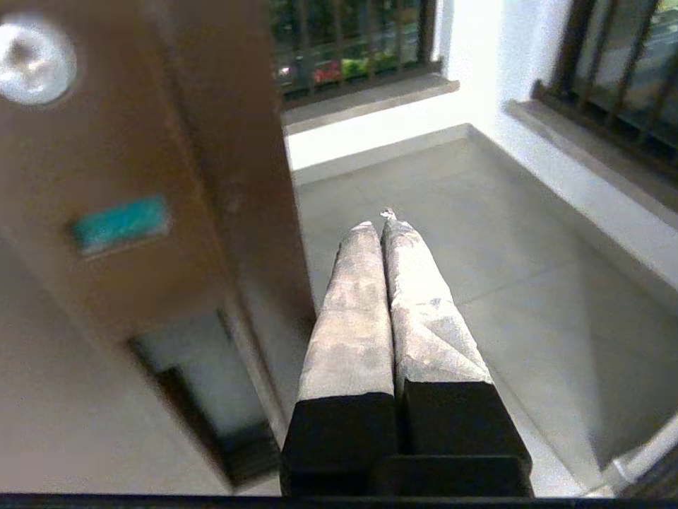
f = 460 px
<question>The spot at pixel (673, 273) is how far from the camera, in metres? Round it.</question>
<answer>1.38 metres</answer>
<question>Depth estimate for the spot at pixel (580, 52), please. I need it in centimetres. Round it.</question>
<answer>164 centimetres</answer>
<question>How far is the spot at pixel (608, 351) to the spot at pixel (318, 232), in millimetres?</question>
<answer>1019 millimetres</answer>
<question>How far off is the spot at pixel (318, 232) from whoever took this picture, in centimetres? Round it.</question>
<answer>173 centimetres</answer>
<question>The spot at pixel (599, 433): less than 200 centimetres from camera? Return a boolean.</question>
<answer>true</answer>
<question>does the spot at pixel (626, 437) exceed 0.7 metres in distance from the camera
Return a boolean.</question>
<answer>true</answer>
